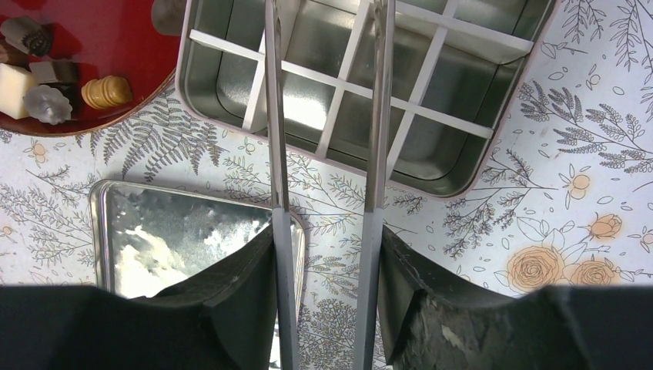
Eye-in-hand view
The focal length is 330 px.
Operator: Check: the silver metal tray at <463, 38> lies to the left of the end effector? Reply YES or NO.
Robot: NO
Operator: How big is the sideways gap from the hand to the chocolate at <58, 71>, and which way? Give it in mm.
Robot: 194 millimeters left
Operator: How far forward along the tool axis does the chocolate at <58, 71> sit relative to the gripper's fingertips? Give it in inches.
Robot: approximately 5.3 inches
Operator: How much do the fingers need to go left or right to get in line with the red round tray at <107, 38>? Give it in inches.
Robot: 6.4 inches left
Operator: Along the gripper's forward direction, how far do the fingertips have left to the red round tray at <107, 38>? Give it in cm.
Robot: approximately 15.9 centimeters
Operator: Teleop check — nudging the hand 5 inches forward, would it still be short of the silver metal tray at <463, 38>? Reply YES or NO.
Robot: NO
